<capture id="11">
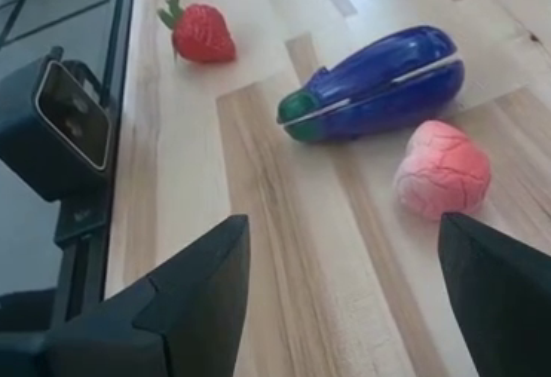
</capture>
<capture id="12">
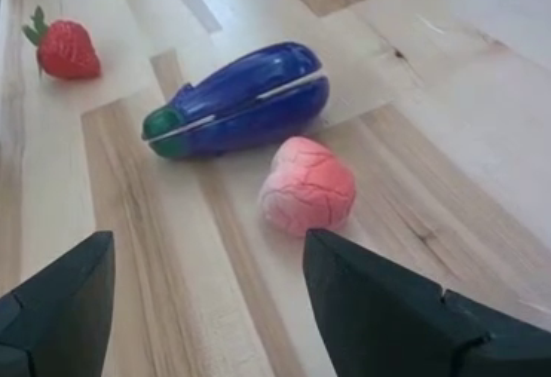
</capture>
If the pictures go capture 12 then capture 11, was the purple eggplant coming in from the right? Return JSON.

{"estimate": "no"}

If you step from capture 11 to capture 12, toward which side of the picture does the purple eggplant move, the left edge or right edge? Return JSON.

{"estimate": "left edge"}

